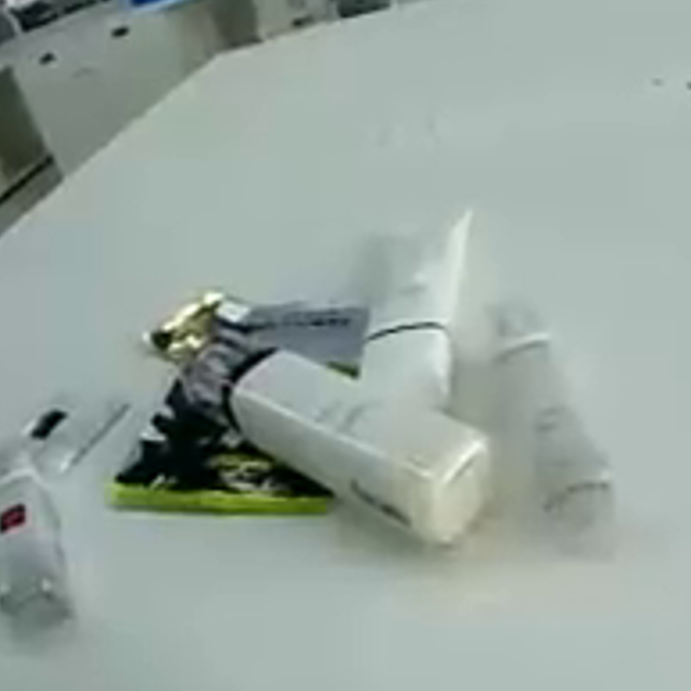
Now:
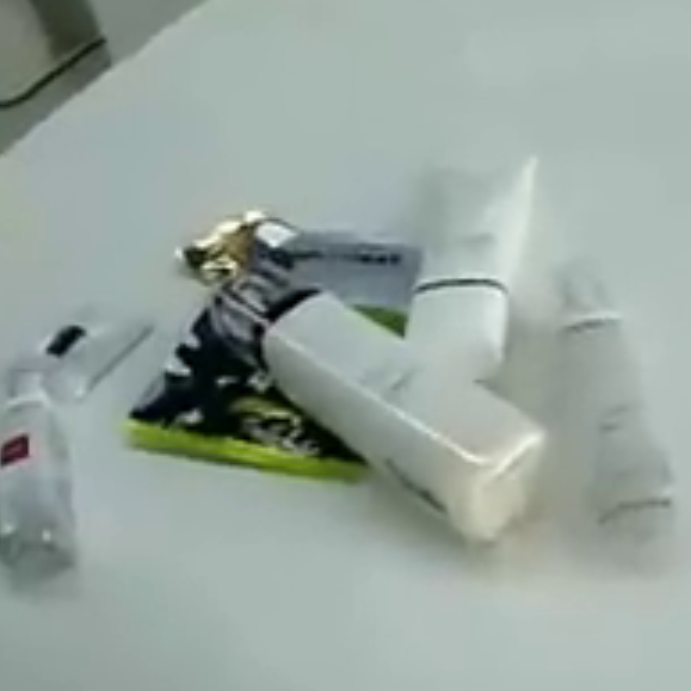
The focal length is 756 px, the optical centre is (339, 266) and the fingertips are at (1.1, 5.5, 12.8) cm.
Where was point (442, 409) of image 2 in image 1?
[394, 434]
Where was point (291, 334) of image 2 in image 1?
[254, 389]
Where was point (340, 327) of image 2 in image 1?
[298, 377]
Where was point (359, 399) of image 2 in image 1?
[319, 435]
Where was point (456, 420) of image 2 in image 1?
[407, 440]
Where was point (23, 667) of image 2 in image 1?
out of view
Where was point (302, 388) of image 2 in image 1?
[269, 435]
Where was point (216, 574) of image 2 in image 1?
[204, 608]
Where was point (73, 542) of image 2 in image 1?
[69, 594]
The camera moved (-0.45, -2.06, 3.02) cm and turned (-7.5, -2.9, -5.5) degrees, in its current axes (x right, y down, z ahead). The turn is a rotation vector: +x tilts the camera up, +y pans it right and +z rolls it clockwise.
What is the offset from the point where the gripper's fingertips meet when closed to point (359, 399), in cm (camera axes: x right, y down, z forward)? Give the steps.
Match in image 1: (319, 435)
Lens distortion: small
With the camera's turn undone = (319, 435) rotated by (7.5, 2.9, 5.5) degrees = (346, 333)
Shift in y = 333 - 399 = -66 px
Pixels from centre = 333 - 266 = 67 px
Depth = (focal length * move down - pixels from centre * move ahead) / shift = (756 * (-2.06) - 67 * 3.02) / (-66) = (-1557.36 - 202.34) / (-66) = -1759.7 / (-66) = 26.7 cm
Right of the camera = (x - centre x) * depth / focal length = (359 - 339) * 26.7 / 756 = 0.7 cm
Down from the camera = (y - centre y) * depth / focal length = (399 - 266) * 26.7 / 756 = 4.7 cm
Offset = (right, down, depth) - fingertips = (0.7, 4.7, 26.7) - (1.1, 5.5, 12.8) = (-0.4, -0.8, 13.9) cm
Is that point where the fingertips would close? no
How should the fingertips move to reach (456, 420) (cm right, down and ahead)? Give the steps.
Match in image 1: (407, 440)
Lens distortion: small
With the camera's turn undone = (407, 440) rotated by (7.5, 2.9, 5.5) degrees = (432, 346)
Shift in y = 346 - 420 = -74 px
Pixels from centre = 346 - 266 = 80 px
Depth = (focal length * move down - pixels from centre * move ahead) / shift = (756 * (-2.06) - 80 * 3.02) / (-74) = (-1557.36 - 241.6) / (-74) = -1798.96 / (-74) = 24.3 cm
Right of the camera ~ 3.8 cm
Down from the camera ~ 5.1 cm
Offset = (right, down, depth) - fingertips = (3.8, 5.1, 24.3) - (1.1, 5.5, 12.8) = (2.7, -0.4, 11.5) cm
Is that point where the fingertips would close? no
